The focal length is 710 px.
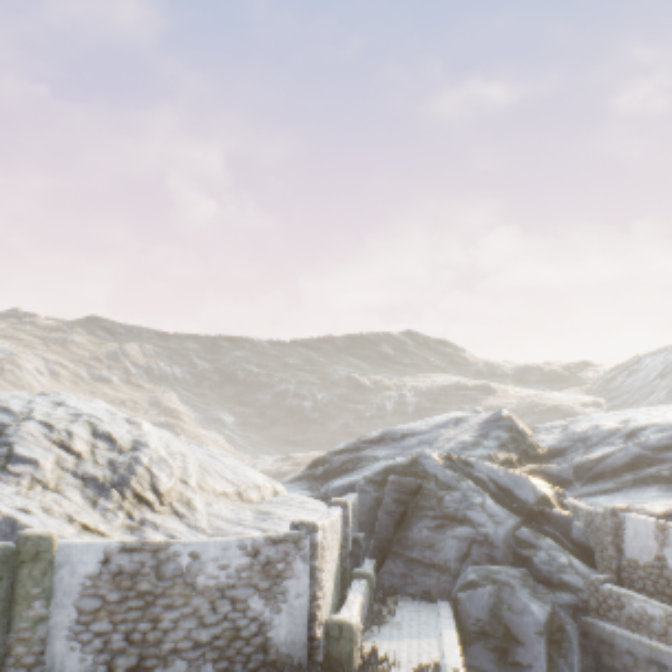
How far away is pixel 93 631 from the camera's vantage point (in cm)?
1419

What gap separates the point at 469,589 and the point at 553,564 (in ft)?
9.71

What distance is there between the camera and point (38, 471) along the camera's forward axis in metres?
20.7

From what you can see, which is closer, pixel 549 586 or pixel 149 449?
pixel 549 586

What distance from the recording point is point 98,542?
1445cm

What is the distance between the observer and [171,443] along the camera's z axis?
2955 cm

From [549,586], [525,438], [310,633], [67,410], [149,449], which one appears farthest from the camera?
[525,438]

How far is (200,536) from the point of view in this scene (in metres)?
20.9

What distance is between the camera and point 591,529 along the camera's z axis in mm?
24781

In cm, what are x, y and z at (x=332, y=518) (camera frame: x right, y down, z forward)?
(-10, 518, 2052)

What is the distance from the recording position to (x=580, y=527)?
1006 inches

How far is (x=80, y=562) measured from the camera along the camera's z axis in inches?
559

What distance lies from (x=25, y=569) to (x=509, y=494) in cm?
1723

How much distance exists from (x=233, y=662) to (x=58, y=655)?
11.7ft

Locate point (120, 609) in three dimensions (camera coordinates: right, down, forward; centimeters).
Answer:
(-430, 544, 1448)

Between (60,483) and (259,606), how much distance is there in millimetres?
8414

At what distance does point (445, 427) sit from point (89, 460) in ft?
58.9

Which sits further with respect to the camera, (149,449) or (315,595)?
(149,449)

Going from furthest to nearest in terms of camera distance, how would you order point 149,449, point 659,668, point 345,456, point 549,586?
point 345,456 → point 149,449 → point 549,586 → point 659,668

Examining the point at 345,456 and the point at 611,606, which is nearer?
the point at 611,606

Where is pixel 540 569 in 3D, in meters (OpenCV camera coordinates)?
(6.49, 7.39, 23.02)

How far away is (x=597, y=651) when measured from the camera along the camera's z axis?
21.4 meters

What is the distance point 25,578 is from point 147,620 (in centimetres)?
259
